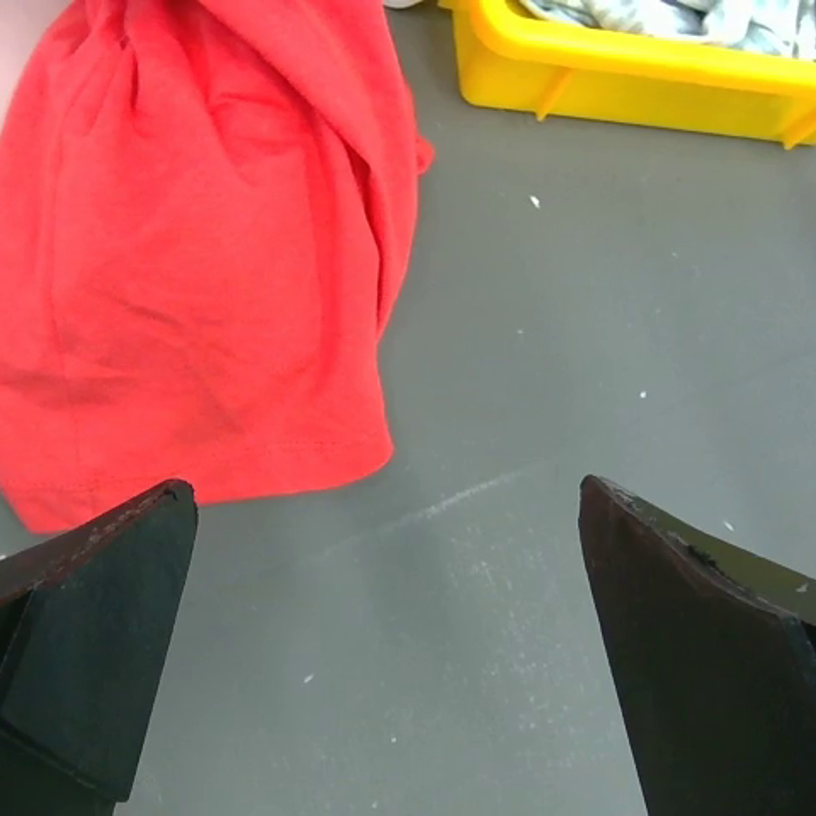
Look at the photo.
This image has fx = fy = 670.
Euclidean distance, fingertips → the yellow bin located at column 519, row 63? 230 millimeters
